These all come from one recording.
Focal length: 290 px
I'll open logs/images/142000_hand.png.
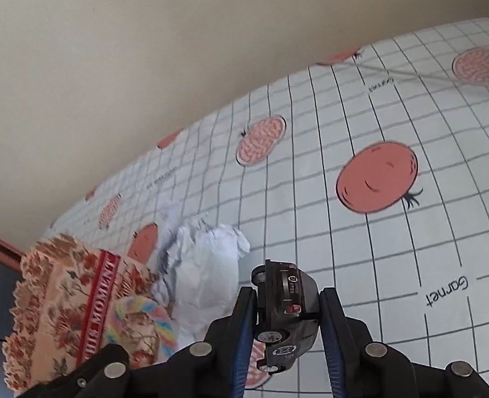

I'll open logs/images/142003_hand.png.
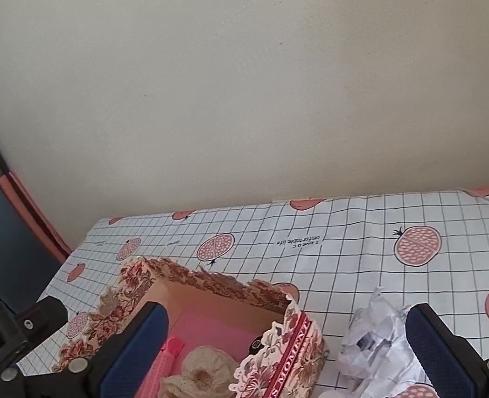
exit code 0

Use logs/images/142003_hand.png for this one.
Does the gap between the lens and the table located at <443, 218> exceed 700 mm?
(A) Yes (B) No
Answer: B
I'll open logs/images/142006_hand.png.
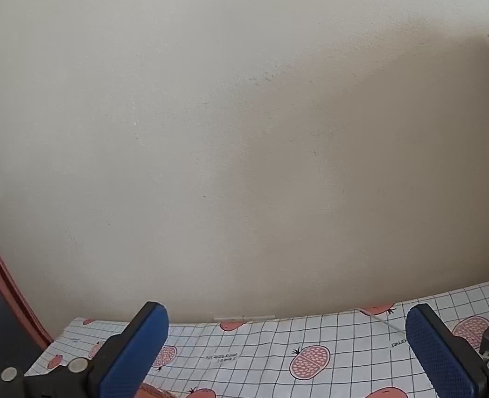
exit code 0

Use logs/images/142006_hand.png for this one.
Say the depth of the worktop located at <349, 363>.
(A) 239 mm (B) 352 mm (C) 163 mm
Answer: B
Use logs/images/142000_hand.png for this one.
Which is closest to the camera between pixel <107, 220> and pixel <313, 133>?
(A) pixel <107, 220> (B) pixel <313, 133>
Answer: B
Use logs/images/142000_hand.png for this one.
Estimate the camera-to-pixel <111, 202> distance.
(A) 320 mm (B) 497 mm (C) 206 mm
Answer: B
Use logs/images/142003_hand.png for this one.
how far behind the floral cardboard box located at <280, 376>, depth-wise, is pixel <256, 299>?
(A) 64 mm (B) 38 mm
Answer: A
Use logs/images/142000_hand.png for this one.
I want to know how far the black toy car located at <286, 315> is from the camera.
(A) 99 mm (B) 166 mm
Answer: A
